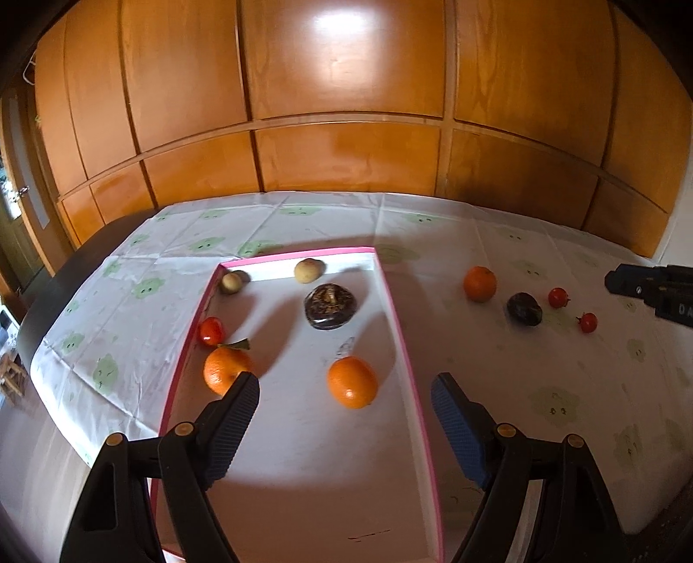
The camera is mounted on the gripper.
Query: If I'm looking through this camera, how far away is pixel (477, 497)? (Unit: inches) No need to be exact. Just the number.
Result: 5
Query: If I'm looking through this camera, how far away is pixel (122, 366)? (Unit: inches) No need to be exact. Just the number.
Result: 9
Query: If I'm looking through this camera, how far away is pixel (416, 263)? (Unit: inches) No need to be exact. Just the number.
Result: 13
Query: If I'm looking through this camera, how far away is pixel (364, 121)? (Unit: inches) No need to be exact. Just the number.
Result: 16
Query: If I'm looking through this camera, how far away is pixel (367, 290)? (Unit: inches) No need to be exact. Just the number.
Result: 11
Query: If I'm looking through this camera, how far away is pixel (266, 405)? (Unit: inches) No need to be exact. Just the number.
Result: 8
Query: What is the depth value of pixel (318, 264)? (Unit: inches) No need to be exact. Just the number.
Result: 12
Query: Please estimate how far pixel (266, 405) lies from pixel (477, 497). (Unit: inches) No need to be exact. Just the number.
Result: 7
